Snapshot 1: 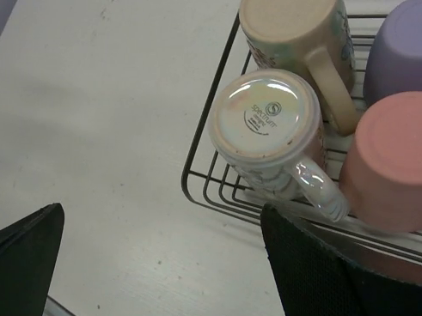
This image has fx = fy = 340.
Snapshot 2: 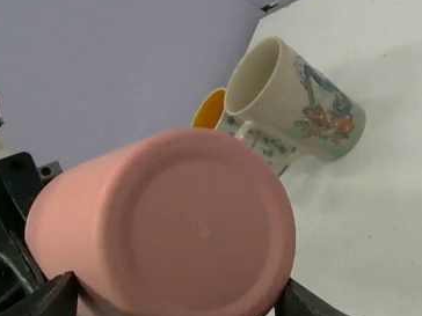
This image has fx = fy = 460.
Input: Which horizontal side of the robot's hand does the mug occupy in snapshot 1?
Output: right
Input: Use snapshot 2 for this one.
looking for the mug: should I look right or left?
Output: right
